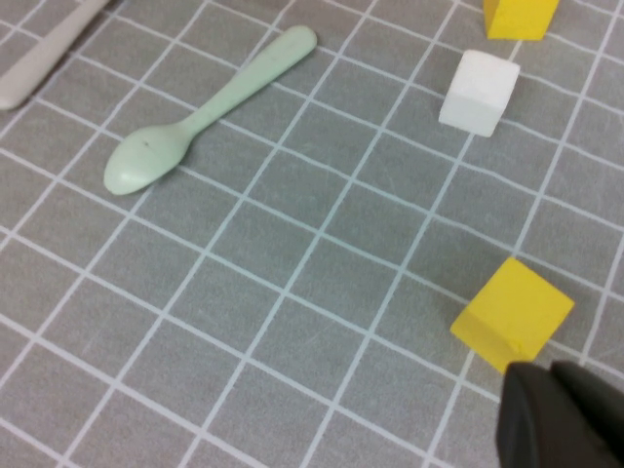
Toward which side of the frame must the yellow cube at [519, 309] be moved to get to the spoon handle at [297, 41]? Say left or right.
Left
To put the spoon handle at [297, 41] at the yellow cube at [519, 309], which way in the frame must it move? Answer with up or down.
Down
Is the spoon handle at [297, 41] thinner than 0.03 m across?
Yes
